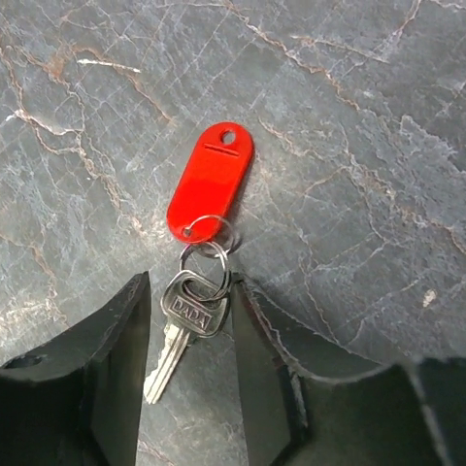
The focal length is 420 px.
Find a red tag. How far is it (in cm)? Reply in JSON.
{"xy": [218, 162], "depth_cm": 15.5}
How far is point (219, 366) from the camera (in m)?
0.15
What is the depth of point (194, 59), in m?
0.17
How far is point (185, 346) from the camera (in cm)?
16.0
